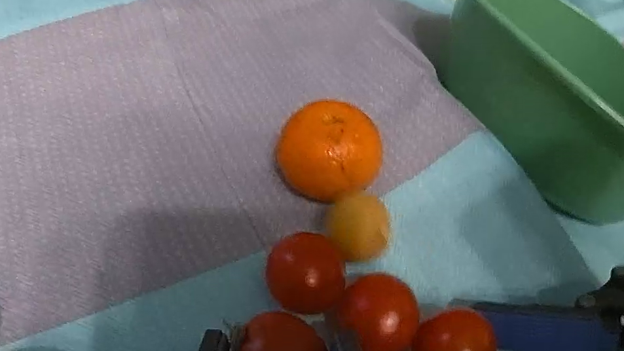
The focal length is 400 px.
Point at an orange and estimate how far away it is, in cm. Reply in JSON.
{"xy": [328, 149], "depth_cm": 14.6}
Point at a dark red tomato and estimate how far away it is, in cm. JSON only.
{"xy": [379, 306], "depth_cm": 12.2}
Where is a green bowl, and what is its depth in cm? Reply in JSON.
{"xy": [597, 135], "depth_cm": 13.5}
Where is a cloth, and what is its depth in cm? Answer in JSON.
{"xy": [48, 129], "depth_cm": 16.2}
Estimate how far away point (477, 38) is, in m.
0.17
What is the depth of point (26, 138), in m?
0.16
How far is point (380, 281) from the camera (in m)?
0.13
